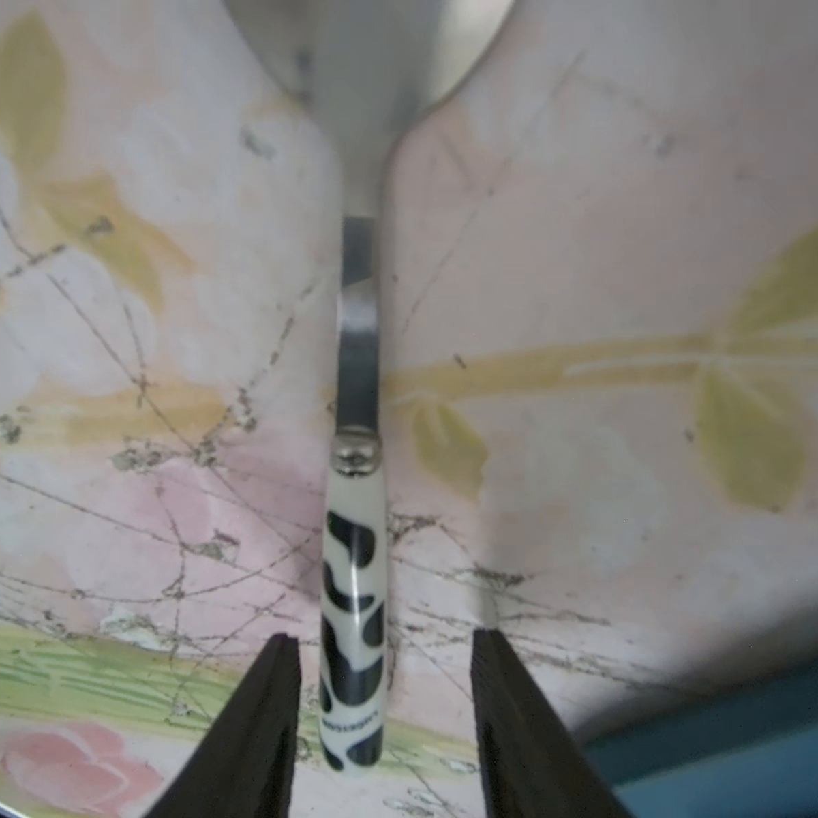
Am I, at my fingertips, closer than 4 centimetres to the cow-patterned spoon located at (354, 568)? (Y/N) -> Y.
